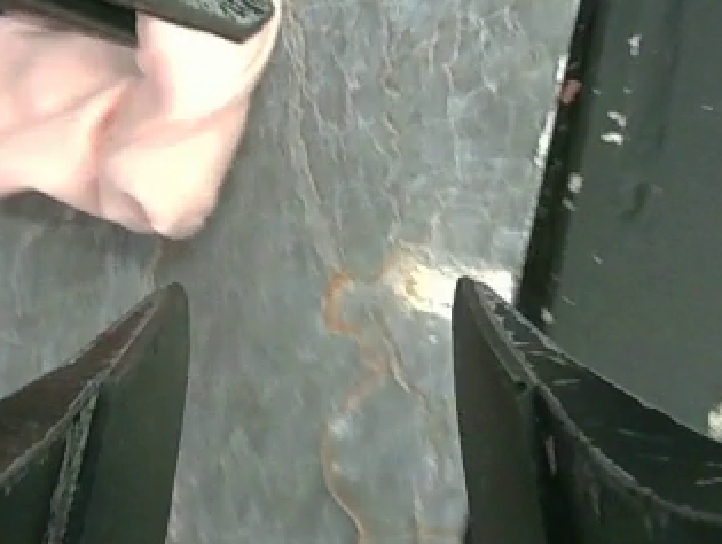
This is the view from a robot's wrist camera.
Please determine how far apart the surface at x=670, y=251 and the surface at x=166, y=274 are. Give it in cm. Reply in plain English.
Between the surface at x=670, y=251 and the surface at x=166, y=274, the distance is 11.6 centimetres.
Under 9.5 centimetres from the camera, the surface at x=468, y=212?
no
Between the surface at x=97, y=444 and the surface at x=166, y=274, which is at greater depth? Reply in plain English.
Between the surface at x=97, y=444 and the surface at x=166, y=274, the greater distance from the camera belongs to the surface at x=166, y=274.
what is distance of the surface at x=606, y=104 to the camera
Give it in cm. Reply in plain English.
The estimated depth of the surface at x=606, y=104 from the camera is 21.6 centimetres.
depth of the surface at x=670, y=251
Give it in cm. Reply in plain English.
Measured from the camera, the surface at x=670, y=251 is 20.7 centimetres away.
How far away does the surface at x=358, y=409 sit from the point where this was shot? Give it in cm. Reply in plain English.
The surface at x=358, y=409 has a depth from the camera of 20.2 centimetres.
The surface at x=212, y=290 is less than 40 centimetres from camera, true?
yes
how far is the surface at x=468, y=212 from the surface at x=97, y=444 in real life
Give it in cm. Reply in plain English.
The straight-line distance between the surface at x=97, y=444 and the surface at x=468, y=212 is 13.4 centimetres.
